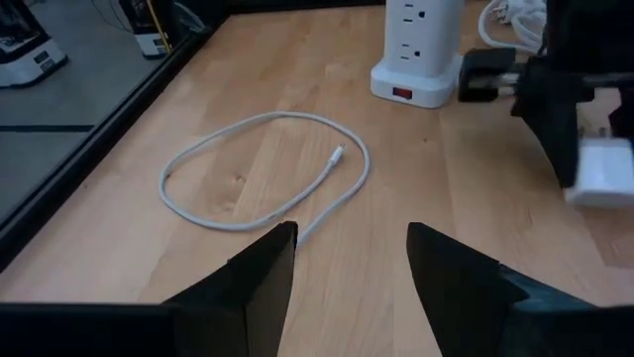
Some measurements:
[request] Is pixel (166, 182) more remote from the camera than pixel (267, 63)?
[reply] nope
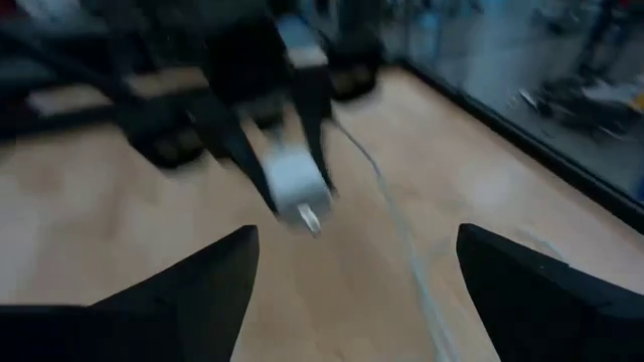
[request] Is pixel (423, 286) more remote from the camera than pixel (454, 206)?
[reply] nope
